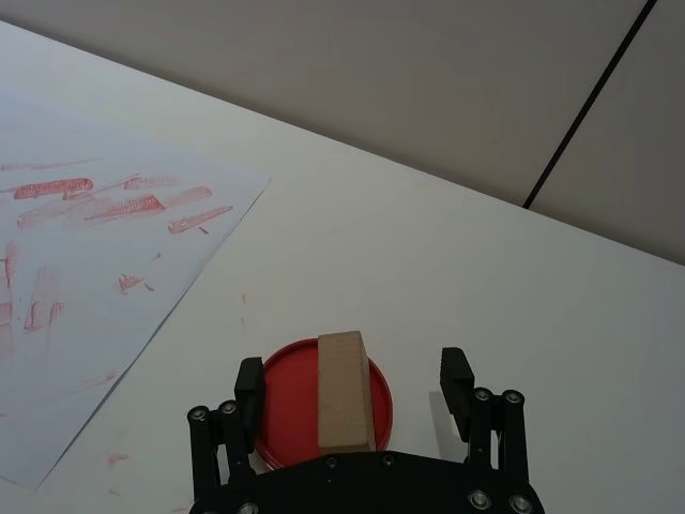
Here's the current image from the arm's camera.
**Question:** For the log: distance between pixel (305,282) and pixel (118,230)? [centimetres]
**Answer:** About 11.8 centimetres.

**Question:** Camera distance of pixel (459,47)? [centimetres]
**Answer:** About 29.9 centimetres.

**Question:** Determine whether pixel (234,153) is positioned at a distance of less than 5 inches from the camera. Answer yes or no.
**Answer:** No.

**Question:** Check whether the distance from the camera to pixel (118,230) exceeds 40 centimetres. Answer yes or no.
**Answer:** No.

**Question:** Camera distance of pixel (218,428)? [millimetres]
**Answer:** About 148 millimetres.

